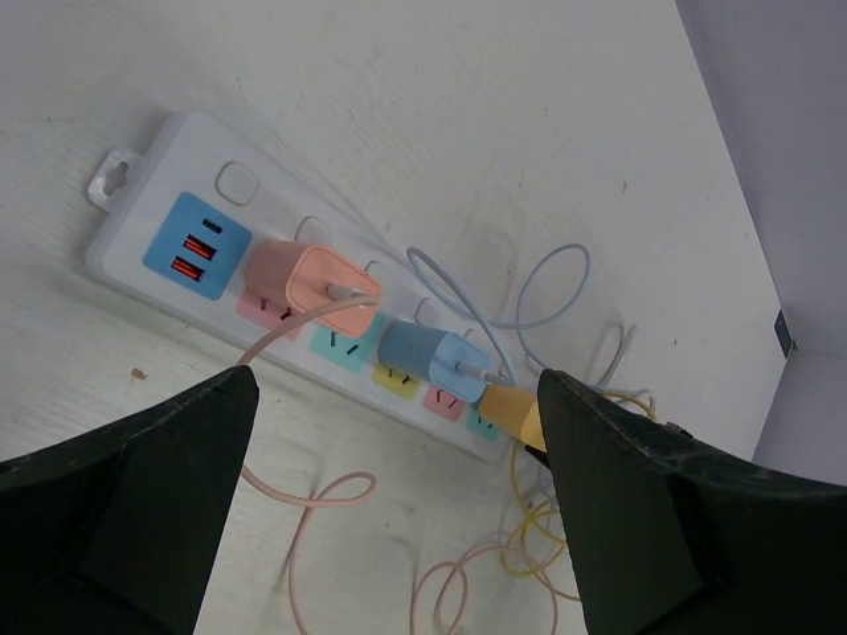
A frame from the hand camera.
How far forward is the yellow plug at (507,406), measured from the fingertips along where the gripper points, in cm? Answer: ~7.2 cm.
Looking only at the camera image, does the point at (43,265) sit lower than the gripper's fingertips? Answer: No.
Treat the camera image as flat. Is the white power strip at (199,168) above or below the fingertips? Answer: Above.
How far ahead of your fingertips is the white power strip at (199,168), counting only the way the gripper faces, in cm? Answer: ~9.9 cm.
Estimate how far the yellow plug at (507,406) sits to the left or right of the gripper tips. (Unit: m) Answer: Right by 0.059 m.
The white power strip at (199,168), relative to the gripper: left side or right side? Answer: Left.
